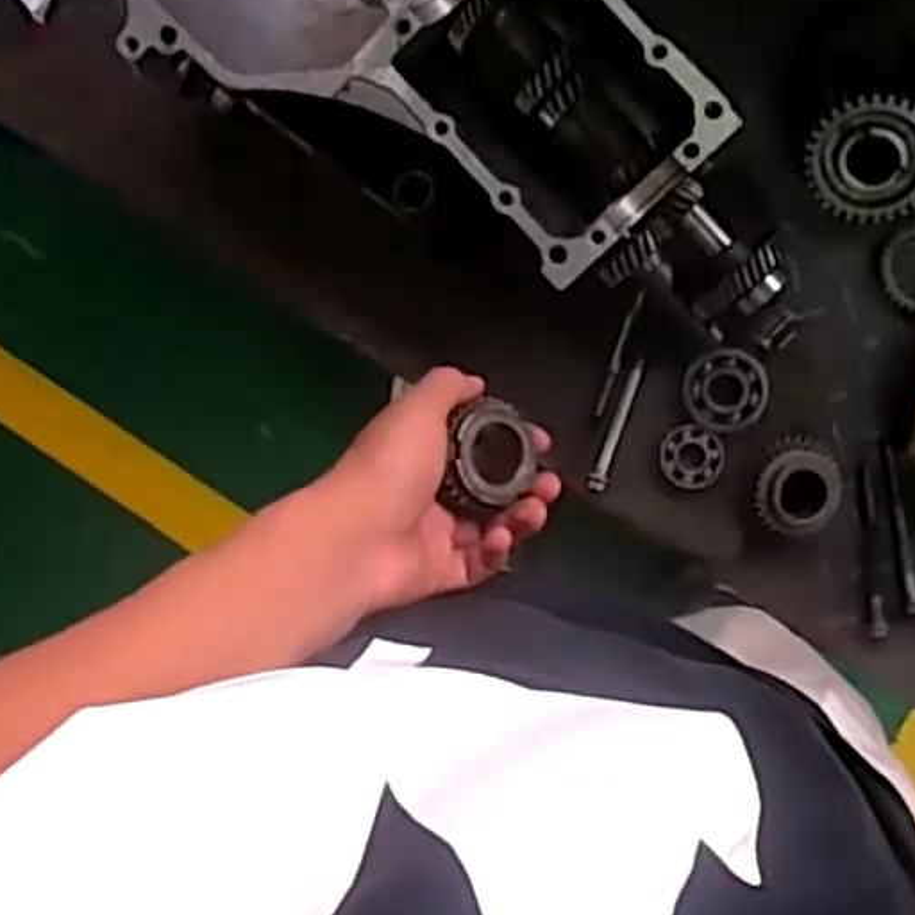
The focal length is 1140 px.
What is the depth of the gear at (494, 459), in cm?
57.3
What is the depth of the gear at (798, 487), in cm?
69.9
